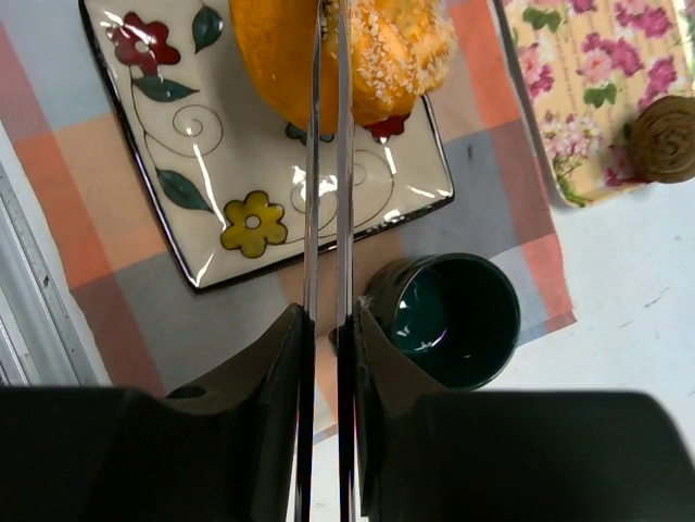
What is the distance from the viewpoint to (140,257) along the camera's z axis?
11.79 inches

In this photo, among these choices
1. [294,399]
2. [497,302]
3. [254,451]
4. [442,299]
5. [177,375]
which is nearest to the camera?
[254,451]

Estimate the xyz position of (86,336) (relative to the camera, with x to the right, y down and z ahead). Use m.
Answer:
(-0.183, 0.048, 0.294)

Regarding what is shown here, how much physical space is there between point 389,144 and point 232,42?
0.442ft

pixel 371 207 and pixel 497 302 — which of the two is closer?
pixel 497 302

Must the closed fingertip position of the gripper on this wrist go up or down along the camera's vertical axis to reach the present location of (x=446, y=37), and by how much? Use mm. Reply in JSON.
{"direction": "up", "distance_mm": 132}

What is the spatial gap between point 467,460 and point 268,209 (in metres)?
0.293

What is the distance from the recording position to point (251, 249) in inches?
12.05

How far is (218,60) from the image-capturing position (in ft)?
0.991

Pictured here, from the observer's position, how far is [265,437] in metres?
0.087

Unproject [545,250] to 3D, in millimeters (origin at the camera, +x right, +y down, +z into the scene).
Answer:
(173, -15, 370)

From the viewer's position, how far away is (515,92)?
36.0cm

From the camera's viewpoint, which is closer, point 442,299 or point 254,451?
point 254,451

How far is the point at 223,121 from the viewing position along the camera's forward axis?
30.5cm

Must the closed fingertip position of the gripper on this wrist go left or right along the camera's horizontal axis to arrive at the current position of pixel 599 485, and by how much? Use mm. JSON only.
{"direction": "right", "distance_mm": 24}

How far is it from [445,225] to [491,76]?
13.2cm

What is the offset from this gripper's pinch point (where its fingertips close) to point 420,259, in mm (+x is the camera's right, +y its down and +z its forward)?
(57, -22, 147)

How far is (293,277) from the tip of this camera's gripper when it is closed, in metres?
0.178

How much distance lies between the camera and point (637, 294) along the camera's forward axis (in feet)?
1.328

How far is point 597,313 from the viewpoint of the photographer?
1.293 ft

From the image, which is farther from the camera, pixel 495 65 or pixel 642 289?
pixel 642 289

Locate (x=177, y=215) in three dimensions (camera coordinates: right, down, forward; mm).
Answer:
(-118, -36, 293)

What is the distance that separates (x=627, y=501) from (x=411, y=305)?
0.308 metres

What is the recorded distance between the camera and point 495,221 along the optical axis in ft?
1.186

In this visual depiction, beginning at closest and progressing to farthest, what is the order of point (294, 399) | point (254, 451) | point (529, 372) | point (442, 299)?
point (254, 451), point (294, 399), point (442, 299), point (529, 372)

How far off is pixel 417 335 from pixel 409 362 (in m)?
0.248

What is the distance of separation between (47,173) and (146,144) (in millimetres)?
70
